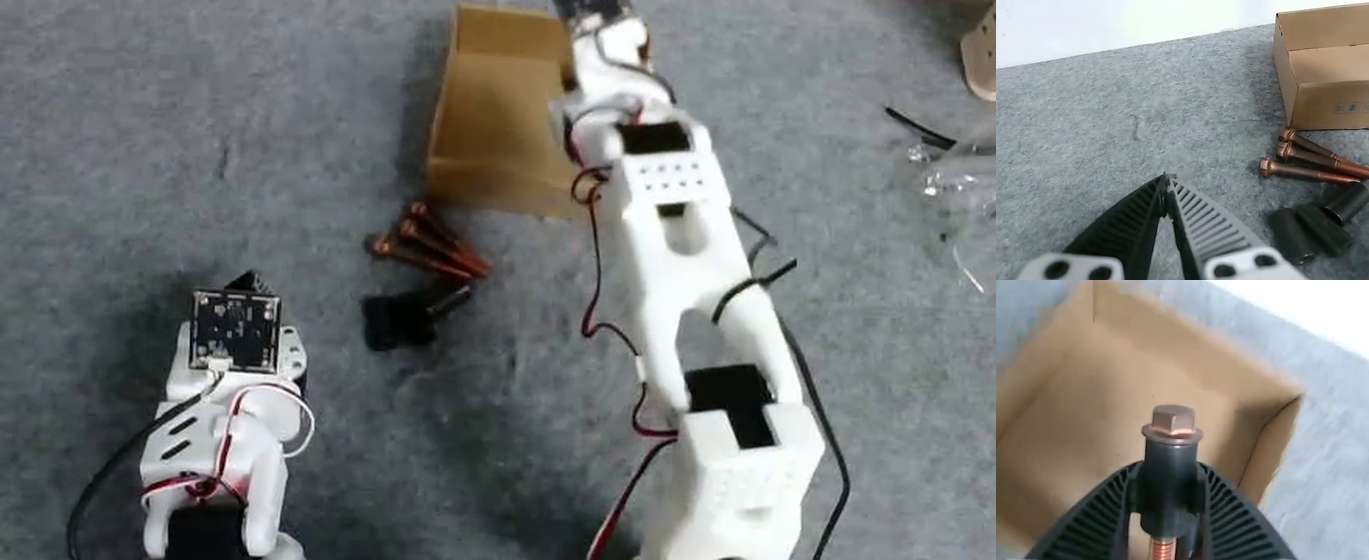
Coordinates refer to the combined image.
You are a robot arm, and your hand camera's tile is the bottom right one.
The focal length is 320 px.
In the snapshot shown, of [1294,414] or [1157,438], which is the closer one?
[1157,438]

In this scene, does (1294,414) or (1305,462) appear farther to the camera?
(1305,462)

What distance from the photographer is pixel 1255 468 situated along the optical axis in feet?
0.713

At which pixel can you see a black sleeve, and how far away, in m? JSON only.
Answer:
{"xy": [1166, 474], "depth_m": 0.113}

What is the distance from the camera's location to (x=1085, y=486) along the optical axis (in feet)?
0.676

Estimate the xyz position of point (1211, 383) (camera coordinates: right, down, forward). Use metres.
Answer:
(0.021, -0.027, 0.237)

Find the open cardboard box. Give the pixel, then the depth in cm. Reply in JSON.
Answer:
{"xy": [1054, 416], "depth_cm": 21.7}

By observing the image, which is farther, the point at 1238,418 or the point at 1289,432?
the point at 1238,418

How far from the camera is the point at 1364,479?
0.249m

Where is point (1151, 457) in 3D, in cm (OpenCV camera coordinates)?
(-1.1, 1.3, 11.4)

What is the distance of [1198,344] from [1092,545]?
154 mm

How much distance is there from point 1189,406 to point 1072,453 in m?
0.088

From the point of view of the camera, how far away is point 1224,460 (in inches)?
9.08

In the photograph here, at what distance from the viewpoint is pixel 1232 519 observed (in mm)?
96

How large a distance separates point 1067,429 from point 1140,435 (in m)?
0.048

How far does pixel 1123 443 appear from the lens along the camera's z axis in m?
0.221

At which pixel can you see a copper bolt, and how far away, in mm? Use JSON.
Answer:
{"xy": [1172, 422], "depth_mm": 110}

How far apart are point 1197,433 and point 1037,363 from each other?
12.8cm

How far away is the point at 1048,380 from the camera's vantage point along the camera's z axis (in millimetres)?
223

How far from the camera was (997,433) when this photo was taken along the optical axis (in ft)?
0.648
